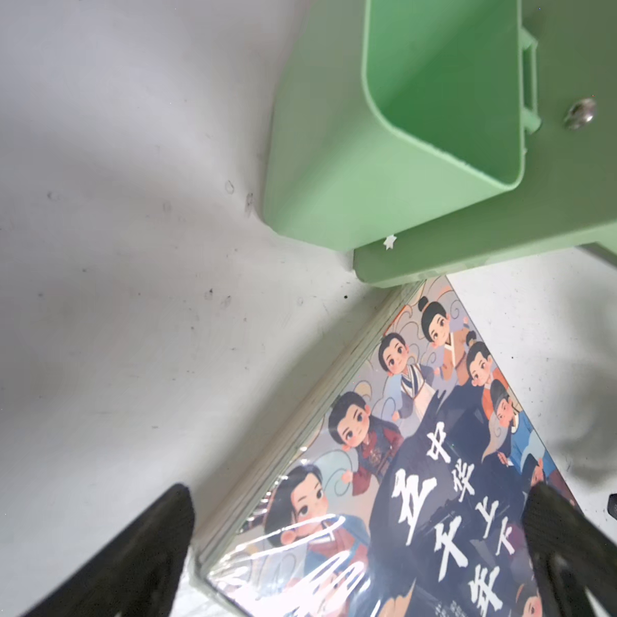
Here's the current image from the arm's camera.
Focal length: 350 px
Q1. Does the direction the gripper faces take it within 3 cm of the larger cartoon book? (Y/N)
A1. N.

Q2. How far should I advance the hand so its fingertips are level with the larger cartoon book?
A2. 3.8 cm.

